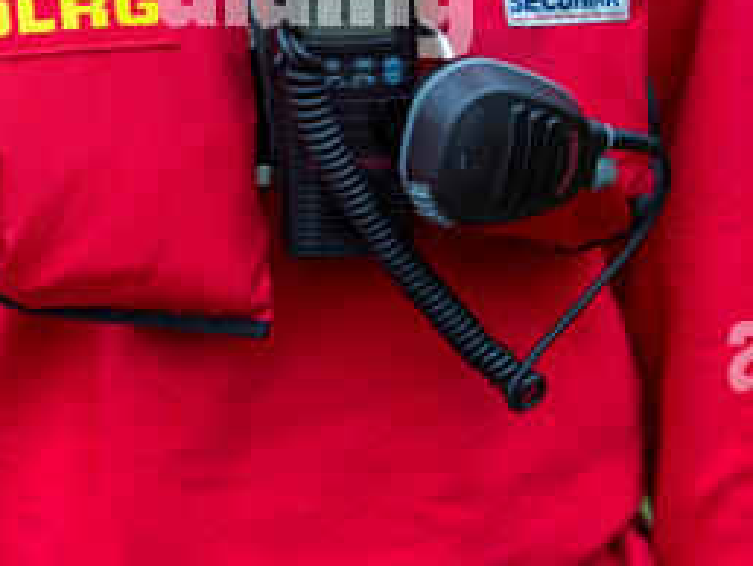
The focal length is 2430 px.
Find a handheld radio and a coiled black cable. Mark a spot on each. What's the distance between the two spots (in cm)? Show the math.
Handheld radio: at (380, 94), depth ≈ 103.1 cm
Coiled black cable: at (386, 234), depth ≈ 103.3 cm
Offset in the image plane ≈ 6.0 cm
Depth offset = 103.3 - 103.1 = 0.2 cm
Distance = √(offset in the image plane² + depth offset²) = √(6.0² + 0.2²) = 6.0 cm
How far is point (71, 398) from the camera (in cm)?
109.1
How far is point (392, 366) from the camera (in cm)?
108.8
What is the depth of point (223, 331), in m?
1.048
